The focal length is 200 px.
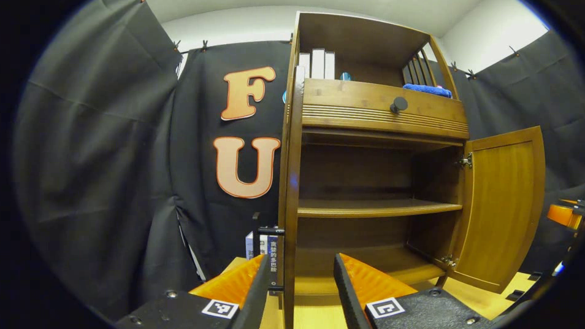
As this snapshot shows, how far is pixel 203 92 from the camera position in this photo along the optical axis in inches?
33.86

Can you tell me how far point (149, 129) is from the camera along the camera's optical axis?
2.163ft

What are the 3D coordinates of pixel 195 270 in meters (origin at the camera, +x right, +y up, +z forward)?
(-0.530, -0.639, 0.824)

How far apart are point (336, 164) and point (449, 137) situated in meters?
0.432

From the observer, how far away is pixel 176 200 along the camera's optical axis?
2.609 ft

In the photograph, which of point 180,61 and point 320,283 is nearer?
point 320,283

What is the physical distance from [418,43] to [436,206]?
0.754 m

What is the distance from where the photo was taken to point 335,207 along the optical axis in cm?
51.7

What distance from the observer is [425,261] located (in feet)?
1.776

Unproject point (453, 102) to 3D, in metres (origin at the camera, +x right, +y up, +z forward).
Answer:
(0.480, 0.213, 0.421)

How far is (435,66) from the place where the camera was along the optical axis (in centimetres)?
82.0

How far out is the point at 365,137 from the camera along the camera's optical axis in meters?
0.455

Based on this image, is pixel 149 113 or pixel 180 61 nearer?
pixel 149 113

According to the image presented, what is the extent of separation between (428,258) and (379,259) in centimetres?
20.4

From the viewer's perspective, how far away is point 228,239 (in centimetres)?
90.0

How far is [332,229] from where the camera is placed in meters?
0.774

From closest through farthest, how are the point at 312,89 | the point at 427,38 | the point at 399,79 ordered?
the point at 312,89 < the point at 427,38 < the point at 399,79

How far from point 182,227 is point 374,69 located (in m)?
1.262

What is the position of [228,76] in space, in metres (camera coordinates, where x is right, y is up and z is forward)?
(-0.327, 0.489, 0.860)

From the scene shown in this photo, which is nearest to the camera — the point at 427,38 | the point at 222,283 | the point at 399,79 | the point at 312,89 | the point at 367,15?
the point at 222,283

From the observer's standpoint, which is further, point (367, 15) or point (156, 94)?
point (367, 15)

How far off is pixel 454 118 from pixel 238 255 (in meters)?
1.122

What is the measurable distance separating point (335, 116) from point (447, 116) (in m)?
0.338
